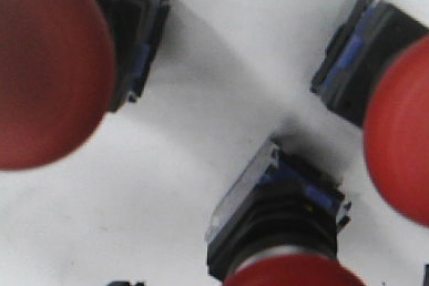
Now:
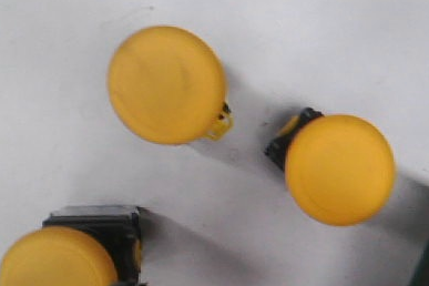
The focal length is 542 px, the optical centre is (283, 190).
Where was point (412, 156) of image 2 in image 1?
out of view
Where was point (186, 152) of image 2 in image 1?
out of view
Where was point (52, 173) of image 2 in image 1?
out of view
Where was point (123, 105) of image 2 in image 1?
out of view
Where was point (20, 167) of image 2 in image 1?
out of view
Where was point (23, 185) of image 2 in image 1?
out of view
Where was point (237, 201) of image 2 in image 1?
out of view
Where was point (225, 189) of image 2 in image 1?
out of view
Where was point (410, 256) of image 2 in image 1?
out of view
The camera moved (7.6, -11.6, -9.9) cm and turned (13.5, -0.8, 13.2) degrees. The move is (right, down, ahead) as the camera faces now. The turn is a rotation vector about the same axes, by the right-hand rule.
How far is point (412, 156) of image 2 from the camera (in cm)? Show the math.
Same point in image 1: out of view, so can't triangulate
Estimated depth ≈ 26.6 cm
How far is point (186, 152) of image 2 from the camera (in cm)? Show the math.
Same point in image 1: out of view, so can't triangulate
Estimated depth ≈ 25.5 cm
